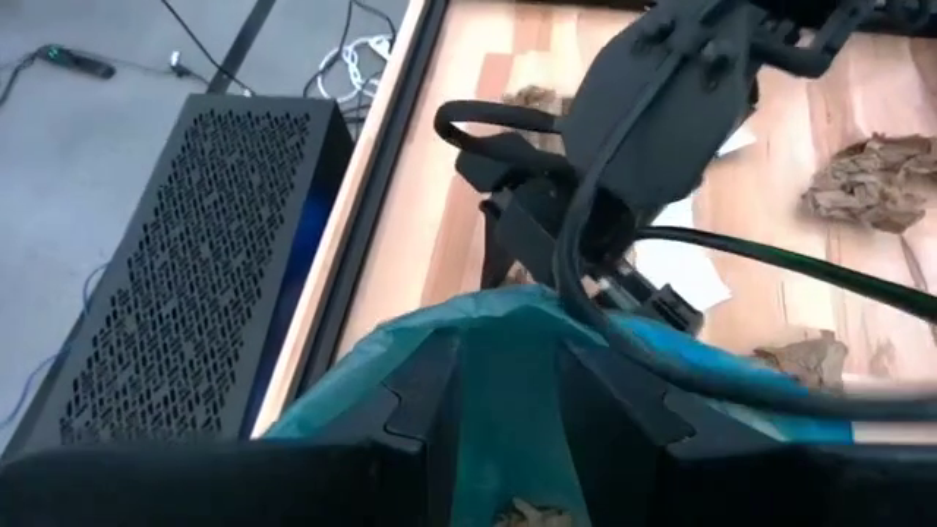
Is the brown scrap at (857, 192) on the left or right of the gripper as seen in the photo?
Right
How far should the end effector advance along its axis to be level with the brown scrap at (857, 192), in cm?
~27.1 centimetres
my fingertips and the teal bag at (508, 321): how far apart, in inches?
~0.3 inches
